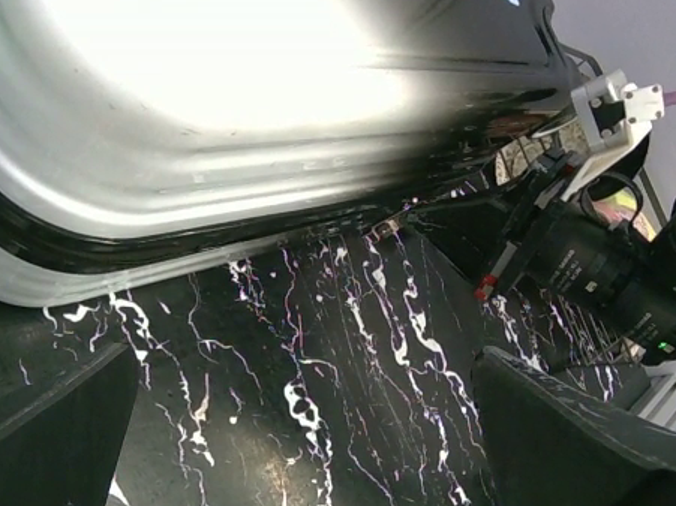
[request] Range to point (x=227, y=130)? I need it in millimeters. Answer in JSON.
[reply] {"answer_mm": 214}
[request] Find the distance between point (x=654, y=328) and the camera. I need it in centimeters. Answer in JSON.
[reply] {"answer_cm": 36.7}
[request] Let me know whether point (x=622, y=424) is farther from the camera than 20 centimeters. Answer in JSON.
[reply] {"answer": false}
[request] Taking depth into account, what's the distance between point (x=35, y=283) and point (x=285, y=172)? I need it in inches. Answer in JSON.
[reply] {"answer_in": 6.1}
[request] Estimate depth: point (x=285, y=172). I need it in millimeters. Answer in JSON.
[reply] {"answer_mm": 281}
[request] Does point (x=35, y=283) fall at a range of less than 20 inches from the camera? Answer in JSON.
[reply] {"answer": true}
